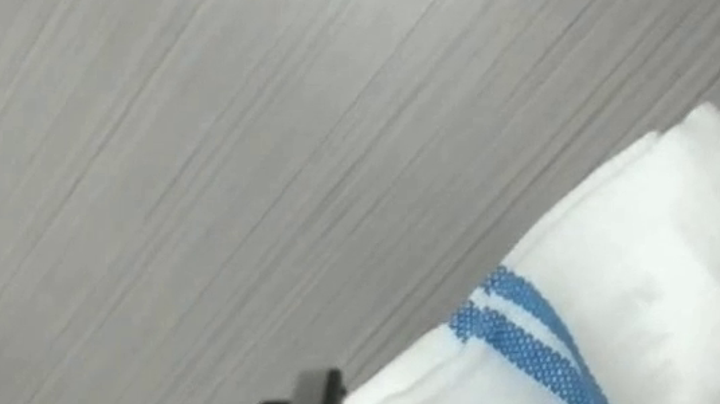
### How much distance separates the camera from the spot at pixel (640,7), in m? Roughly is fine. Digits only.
0.25

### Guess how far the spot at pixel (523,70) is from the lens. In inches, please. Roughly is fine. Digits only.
10

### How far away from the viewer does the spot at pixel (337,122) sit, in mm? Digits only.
286

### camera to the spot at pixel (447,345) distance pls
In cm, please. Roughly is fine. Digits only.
27

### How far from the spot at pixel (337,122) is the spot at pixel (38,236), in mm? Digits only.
110

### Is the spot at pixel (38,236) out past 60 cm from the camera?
No

